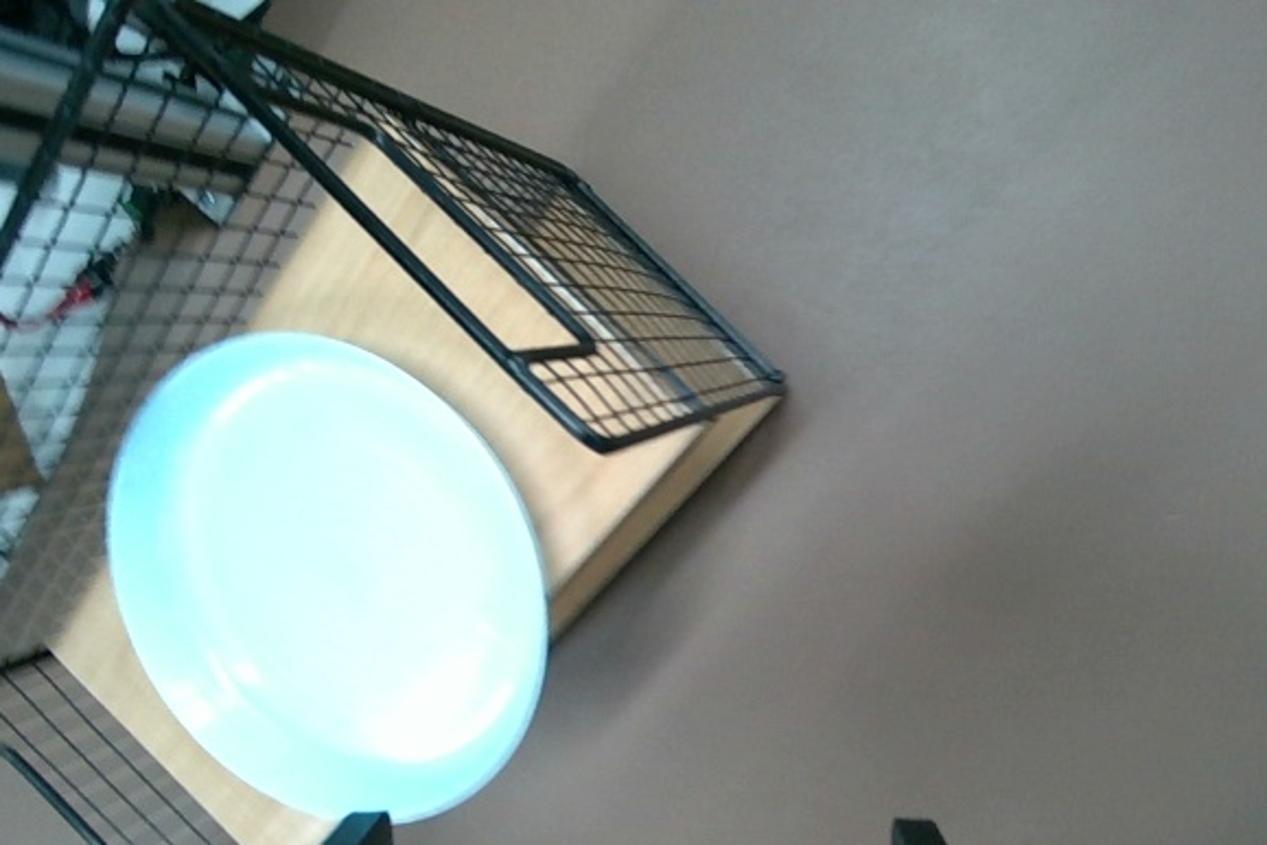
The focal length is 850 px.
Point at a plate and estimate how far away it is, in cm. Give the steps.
Location: (322, 548)
Opposite edges: (149, 398), (506, 756)
Span in pixels = sqrt((506 - 149)**2 + (756 - 398)**2) = 506 px
True span ~ 18.6 cm
Depth = focal length * true span / span in pixels = 850 * 18.6 / 506 = 31.2 cm
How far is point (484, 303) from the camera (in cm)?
28.8
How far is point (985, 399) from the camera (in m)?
0.405
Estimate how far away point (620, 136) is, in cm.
42.2
